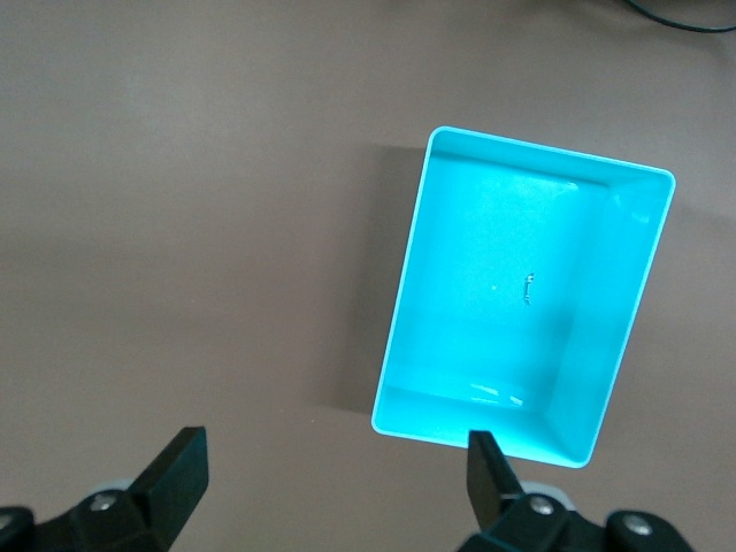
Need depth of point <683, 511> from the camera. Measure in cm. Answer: Around 59.7 cm.
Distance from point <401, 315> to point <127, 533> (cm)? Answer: It's about 47.2 cm.
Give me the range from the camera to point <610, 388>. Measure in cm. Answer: The camera is 46.8 cm from point <610, 388>.
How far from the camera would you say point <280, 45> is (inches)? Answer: I'd say 19.8 in.
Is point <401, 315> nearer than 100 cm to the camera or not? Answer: Yep.
